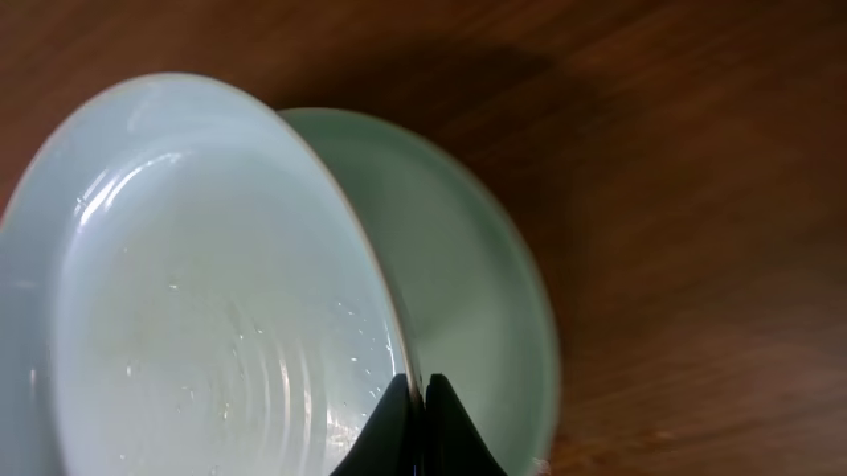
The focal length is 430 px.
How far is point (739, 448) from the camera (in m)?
0.15
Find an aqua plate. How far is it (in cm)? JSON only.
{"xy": [463, 291], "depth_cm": 16.4}
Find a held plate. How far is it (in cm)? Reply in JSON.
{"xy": [199, 304], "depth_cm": 12.8}
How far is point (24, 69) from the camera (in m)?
0.23
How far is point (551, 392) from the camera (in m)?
0.16
